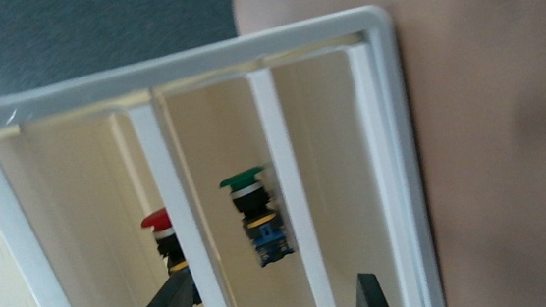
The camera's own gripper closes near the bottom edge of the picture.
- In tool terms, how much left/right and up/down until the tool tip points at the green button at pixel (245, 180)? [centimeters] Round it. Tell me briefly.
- About 3 cm to the left and 3 cm up.
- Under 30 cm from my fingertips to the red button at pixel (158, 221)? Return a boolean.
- True
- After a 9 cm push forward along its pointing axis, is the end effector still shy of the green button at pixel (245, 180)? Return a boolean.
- True
